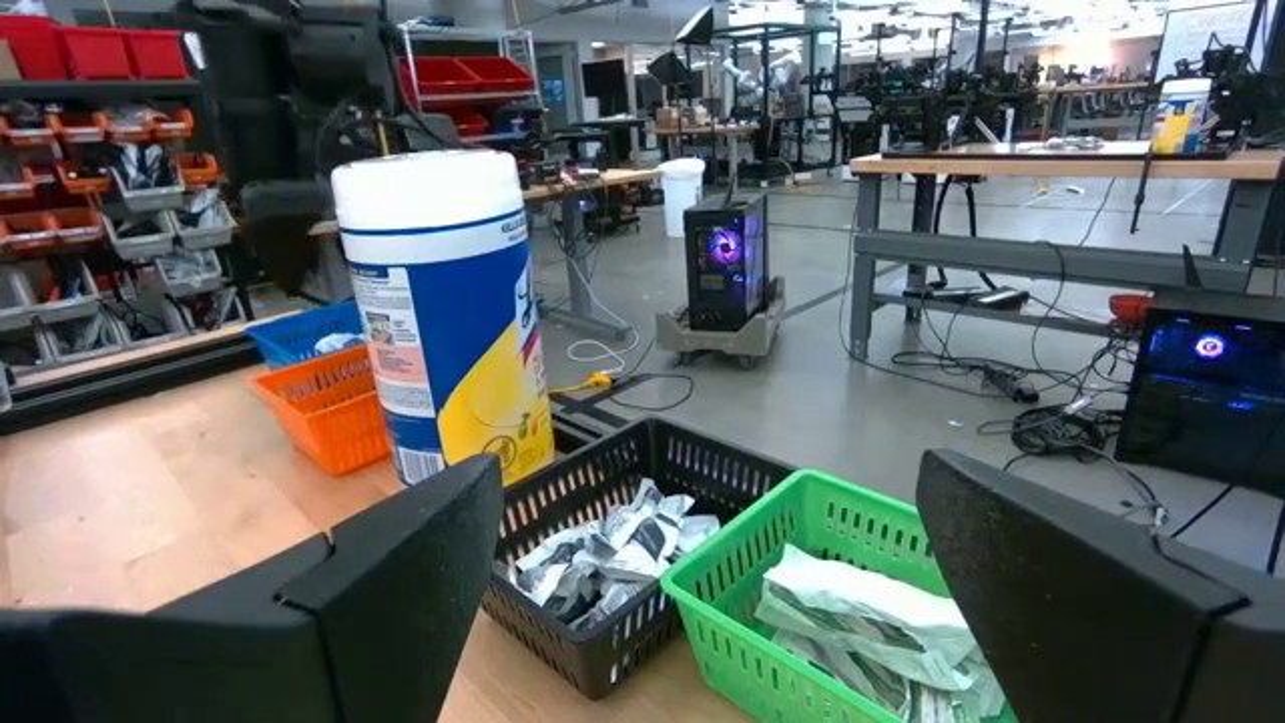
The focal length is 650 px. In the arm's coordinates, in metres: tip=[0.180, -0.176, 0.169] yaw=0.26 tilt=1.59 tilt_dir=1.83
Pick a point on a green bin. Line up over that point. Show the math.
Green bin: pixel (846, 523)
Going straight down, the gripper lands: below the picture
Error right in the picture ≈ 0.078 m
Error up in the picture ≈ 0.175 m
Picture right, in the arm's axes = (cos(yaw), sin(yaw)) = (cos(0.26), sin(0.26)) = (0.966, 0.257)
Picture up, in the arm's axes = (-sin(yaw), cos(yaw)) = (-0.257, 0.966)
Move = error right × picture right + error up × picture up = 0.078 × (0.966, 0.257) + 0.175 × (-0.257, 0.966) = (0.030, 0.189) m
New position = tip + move = (0.180, -0.176) + (0.030, 0.189) = (0.210, 0.013) m
Length of the move = √(0.030² + 0.189²) = 0.191 m
Already lined up (within 0.02 m)? 0.191 ≥ 0.02, so no
